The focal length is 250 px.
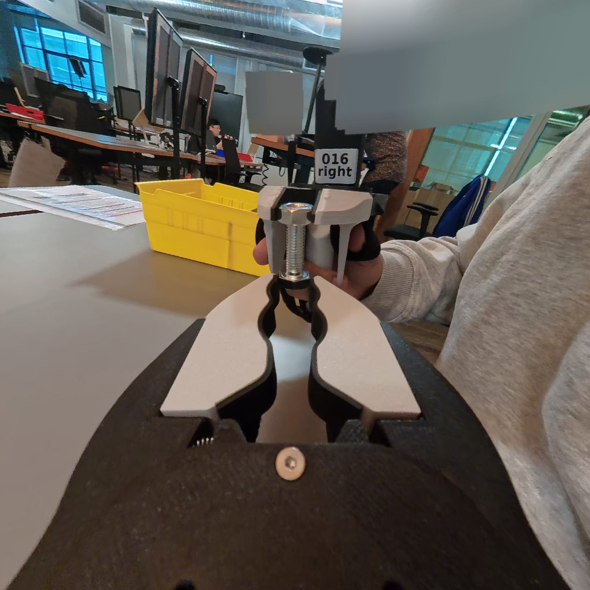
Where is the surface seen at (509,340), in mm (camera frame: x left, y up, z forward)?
(-169, -36, 195)

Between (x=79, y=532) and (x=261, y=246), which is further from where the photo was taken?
(x=261, y=246)

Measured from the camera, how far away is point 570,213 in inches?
6.85

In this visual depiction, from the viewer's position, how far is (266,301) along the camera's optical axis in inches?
4.12

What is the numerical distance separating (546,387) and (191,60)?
1.550 meters

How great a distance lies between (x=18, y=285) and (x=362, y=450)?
1.265ft

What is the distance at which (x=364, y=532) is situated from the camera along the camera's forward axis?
0.041 metres

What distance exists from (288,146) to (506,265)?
160.9cm

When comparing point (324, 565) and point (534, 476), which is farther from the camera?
point (534, 476)

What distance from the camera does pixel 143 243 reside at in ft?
1.435

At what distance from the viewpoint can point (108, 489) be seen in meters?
0.050

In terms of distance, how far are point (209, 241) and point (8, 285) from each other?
22.5 centimetres

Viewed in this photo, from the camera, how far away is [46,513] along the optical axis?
0.409ft

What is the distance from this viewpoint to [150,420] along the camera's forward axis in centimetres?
6.2

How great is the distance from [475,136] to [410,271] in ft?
19.558

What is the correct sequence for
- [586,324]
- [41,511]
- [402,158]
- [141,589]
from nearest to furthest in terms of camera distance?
1. [141,589]
2. [41,511]
3. [586,324]
4. [402,158]

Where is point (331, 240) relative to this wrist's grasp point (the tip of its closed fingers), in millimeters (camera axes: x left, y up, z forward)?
(-29, 31, 41)

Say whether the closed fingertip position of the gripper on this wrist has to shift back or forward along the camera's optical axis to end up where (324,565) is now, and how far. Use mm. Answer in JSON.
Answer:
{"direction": "back", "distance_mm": 106}

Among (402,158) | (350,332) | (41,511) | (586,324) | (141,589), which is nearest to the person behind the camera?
(141,589)

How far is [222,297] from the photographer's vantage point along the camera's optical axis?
33.6 cm

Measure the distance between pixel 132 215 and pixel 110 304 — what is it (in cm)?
36.9

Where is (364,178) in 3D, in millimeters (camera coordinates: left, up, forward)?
(-551, 914, 1950)

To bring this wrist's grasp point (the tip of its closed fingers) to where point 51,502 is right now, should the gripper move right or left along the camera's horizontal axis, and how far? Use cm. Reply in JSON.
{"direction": "left", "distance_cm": 12.5}

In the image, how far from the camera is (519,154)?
10.525 feet

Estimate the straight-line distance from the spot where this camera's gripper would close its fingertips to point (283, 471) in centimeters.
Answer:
10.4

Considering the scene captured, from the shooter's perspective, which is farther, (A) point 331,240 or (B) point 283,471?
(A) point 331,240

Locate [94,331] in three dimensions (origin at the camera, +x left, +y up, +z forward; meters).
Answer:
(0.191, -0.035, 0.235)
